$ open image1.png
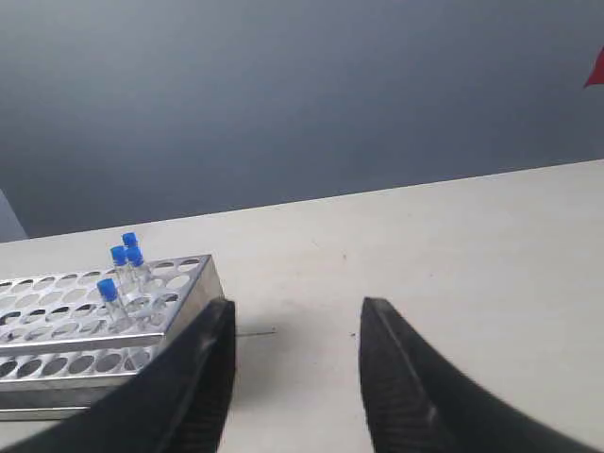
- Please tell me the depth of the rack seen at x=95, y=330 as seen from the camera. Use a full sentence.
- From the viewpoint of this photo, the rack seen at x=95, y=330 is 0.370 m away.
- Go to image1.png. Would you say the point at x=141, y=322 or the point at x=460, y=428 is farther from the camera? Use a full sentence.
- Of the point at x=141, y=322 and the point at x=460, y=428, the more remote from the camera is the point at x=141, y=322.
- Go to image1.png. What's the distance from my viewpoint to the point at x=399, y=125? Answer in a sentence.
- The distance between the camera and the point at x=399, y=125 comes out to 0.966 m.
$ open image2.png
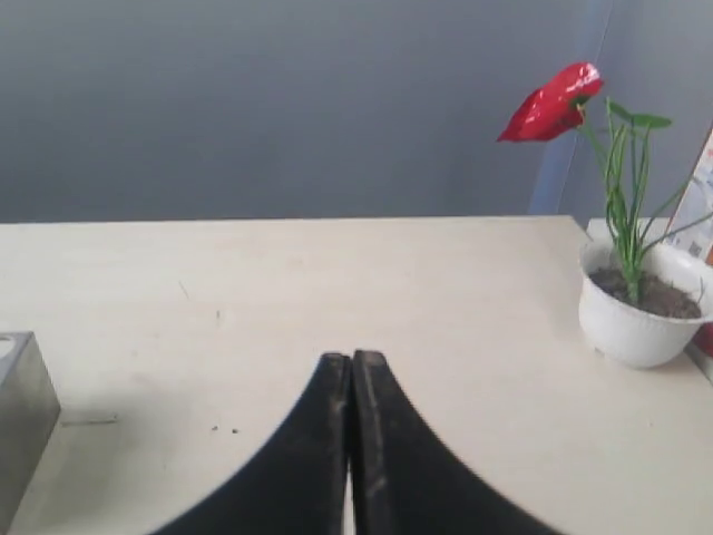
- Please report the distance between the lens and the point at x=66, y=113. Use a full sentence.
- The z-distance from the camera to the point at x=66, y=113 is 0.909 m.
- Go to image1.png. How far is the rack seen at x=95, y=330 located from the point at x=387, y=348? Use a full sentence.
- The 3D distance between the rack seen at x=95, y=330 and the point at x=387, y=348 comes to 0.337 m.
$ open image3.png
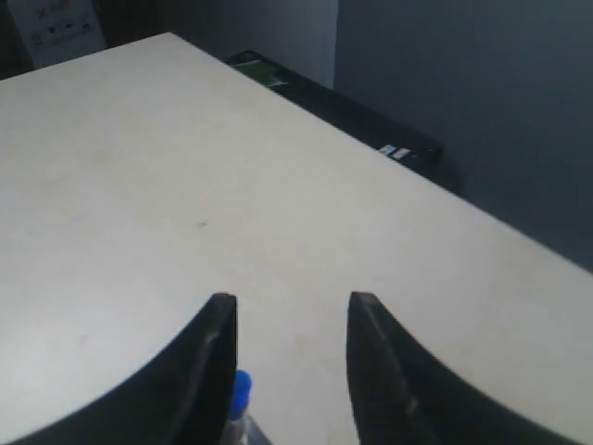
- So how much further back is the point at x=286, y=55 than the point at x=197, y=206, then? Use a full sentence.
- The offset in depth of the point at x=286, y=55 relative to the point at x=197, y=206 is 0.682 m.
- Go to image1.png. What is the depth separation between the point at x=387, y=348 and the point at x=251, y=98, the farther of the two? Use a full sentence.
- The additional distance from the camera to the point at x=251, y=98, beyond the point at x=387, y=348, is 0.890 m.
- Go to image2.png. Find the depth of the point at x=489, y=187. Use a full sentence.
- Looking through the camera, the point at x=489, y=187 is about 1.067 m away.
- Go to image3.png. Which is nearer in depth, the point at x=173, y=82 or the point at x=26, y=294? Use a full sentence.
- Between the point at x=173, y=82 and the point at x=26, y=294, the lens is nearest to the point at x=26, y=294.
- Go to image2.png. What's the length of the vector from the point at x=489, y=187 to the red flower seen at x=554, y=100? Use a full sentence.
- The estimated distance from the red flower seen at x=554, y=100 to the point at x=489, y=187 is 0.429 m.
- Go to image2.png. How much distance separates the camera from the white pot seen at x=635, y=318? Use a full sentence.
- The distance between the camera and the white pot seen at x=635, y=318 comes out to 0.476 m.
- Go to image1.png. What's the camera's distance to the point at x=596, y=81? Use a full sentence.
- From the lens, the point at x=596, y=81 is about 0.860 m away.
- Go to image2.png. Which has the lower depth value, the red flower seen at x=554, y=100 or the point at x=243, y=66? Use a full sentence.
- From the camera's viewpoint, the closer of the red flower seen at x=554, y=100 and the point at x=243, y=66 is the red flower seen at x=554, y=100.
